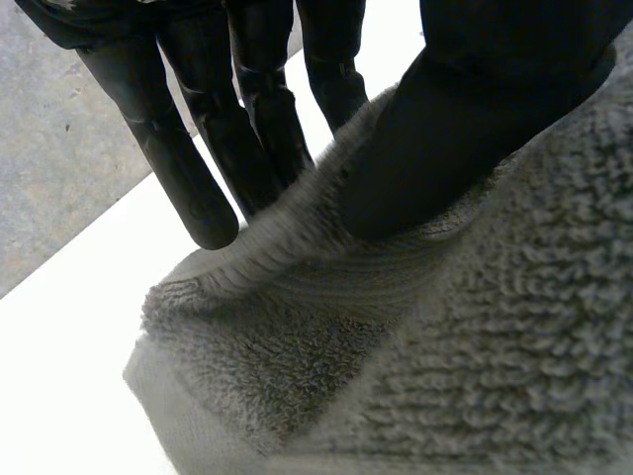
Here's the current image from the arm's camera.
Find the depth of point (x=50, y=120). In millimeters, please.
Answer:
448
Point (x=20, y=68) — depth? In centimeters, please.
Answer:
42.3
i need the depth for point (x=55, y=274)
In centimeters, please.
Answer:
40.3
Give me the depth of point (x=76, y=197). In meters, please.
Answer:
0.479
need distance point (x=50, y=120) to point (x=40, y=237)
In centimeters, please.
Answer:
14.1
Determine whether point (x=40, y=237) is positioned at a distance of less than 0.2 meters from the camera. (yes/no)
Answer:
no
